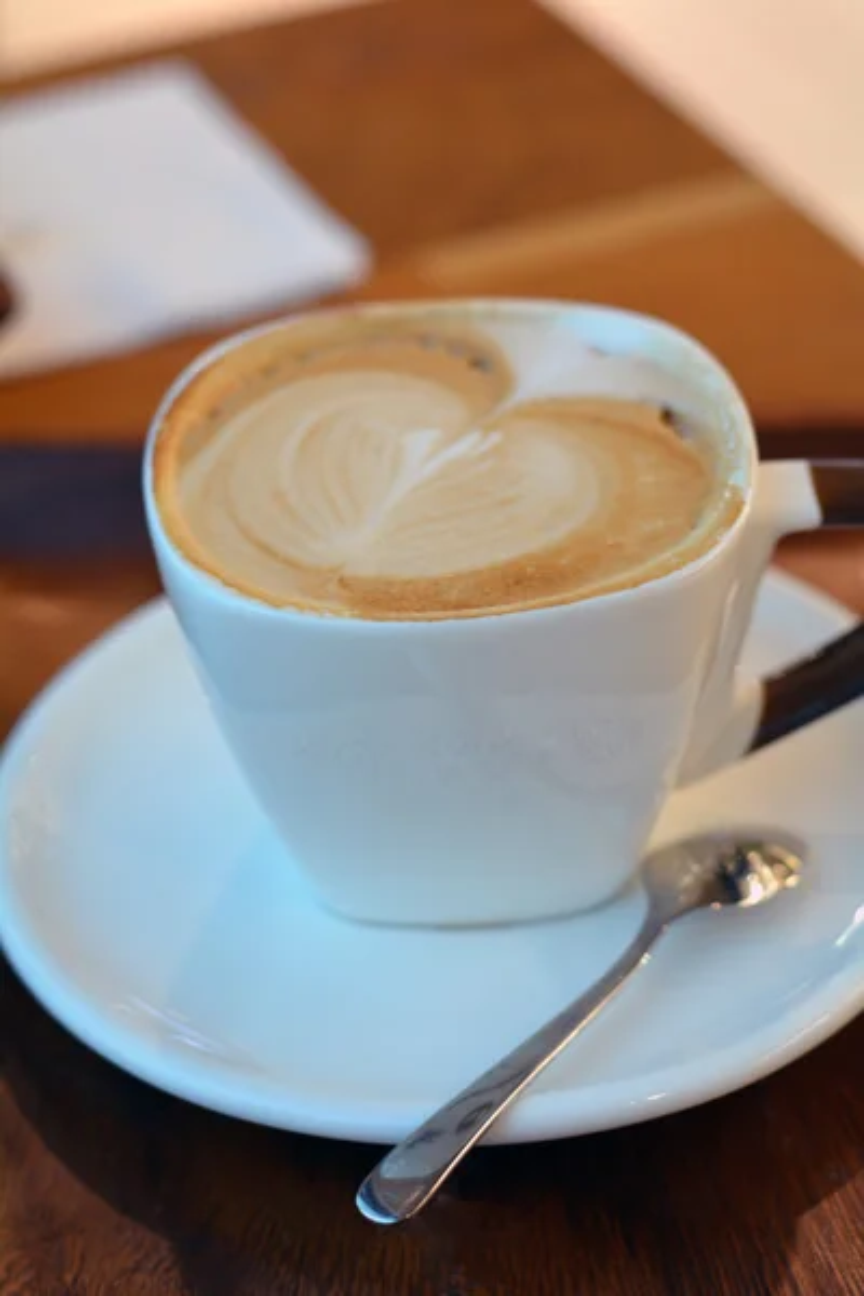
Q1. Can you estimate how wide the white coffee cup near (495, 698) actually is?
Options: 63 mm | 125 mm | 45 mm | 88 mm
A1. 88 mm

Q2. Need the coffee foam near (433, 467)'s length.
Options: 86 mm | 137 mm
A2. 86 mm

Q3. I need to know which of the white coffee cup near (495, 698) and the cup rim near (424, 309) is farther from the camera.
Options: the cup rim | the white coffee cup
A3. the cup rim

